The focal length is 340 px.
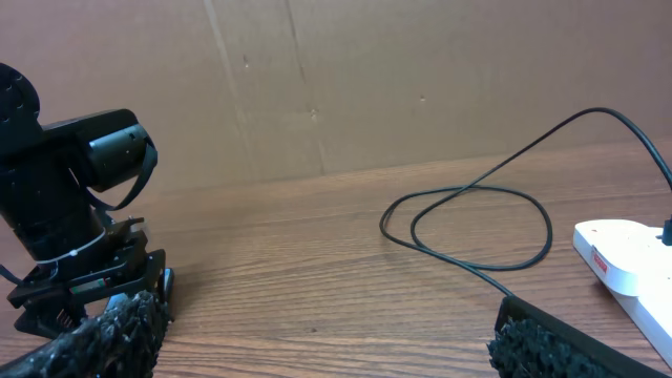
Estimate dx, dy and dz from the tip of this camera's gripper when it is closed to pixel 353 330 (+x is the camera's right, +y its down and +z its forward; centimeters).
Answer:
(1.9, 9.8, 22.0)

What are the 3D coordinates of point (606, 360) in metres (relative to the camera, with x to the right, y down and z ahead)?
(0.049, 0.031, 0.060)

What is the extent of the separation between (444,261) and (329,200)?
235mm

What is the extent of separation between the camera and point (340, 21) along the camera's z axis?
0.54m

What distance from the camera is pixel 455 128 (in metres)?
0.58

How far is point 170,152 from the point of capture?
2.331 feet

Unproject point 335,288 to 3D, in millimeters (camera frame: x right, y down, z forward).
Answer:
(3, 110, 369)

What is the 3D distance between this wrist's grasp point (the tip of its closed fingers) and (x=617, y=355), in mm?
62

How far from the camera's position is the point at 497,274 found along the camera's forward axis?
338 millimetres

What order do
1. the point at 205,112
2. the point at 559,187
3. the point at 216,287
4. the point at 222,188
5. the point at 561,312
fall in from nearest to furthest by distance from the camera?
1. the point at 561,312
2. the point at 216,287
3. the point at 559,187
4. the point at 205,112
5. the point at 222,188

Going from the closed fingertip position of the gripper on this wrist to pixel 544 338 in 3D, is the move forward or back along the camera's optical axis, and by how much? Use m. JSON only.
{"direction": "back", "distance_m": 0.021}

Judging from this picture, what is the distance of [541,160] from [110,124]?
1.891ft

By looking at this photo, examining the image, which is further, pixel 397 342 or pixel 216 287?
pixel 216 287

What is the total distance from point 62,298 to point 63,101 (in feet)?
1.92

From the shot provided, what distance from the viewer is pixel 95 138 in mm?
305

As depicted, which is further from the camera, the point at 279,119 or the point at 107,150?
the point at 279,119

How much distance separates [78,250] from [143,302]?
285mm

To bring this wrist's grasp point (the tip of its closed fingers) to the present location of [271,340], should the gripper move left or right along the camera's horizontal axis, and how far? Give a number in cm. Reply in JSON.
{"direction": "left", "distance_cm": 5.8}

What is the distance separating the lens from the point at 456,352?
0.27 m

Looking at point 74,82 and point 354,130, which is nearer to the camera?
point 354,130

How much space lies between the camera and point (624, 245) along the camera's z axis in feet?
0.89

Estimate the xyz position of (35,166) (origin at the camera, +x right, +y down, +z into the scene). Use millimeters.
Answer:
(-246, -17, 278)

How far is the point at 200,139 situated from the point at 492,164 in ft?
1.79

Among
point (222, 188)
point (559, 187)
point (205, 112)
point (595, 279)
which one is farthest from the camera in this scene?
point (222, 188)

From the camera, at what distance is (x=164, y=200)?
0.71 m

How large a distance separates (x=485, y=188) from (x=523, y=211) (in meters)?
0.07

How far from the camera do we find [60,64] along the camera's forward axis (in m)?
0.67
